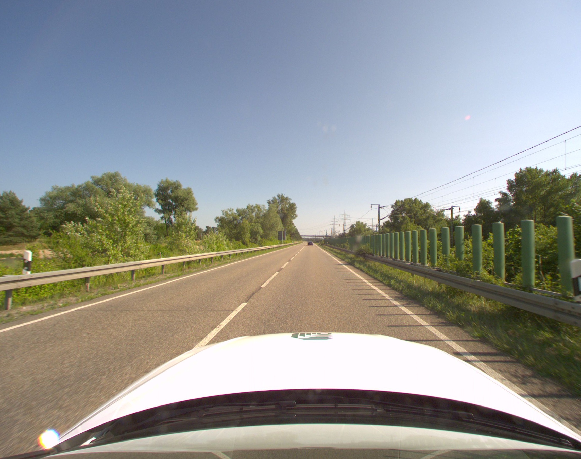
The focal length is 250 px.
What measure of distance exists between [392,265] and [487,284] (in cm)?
583

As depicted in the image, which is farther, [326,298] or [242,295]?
[242,295]

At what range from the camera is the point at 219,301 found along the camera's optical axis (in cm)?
630

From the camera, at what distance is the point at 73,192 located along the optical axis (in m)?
45.9

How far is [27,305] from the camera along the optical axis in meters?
6.84

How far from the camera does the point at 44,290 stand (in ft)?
28.1

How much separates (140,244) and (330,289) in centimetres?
1082

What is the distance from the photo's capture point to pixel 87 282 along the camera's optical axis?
10.1 m

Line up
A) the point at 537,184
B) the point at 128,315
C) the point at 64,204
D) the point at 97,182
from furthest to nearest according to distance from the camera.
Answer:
the point at 537,184
the point at 97,182
the point at 64,204
the point at 128,315

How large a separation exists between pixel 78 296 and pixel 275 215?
58485 mm

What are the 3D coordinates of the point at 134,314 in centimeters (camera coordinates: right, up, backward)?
(-321, -176, -528)

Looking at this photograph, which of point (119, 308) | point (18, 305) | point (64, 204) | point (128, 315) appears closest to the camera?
point (128, 315)

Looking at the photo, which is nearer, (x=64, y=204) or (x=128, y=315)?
(x=128, y=315)

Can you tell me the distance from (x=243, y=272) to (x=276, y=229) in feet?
174

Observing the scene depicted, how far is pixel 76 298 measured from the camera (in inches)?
294

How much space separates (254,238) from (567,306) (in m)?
61.8

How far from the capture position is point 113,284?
877 centimetres

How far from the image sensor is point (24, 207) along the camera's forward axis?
2644 inches

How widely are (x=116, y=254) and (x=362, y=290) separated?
434 inches

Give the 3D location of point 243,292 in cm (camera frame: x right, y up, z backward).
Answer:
(-139, -186, -737)

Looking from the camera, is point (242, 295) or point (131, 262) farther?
point (131, 262)

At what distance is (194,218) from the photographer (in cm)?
1900

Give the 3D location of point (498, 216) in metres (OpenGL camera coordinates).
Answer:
(56.15, 3.45, -62.53)
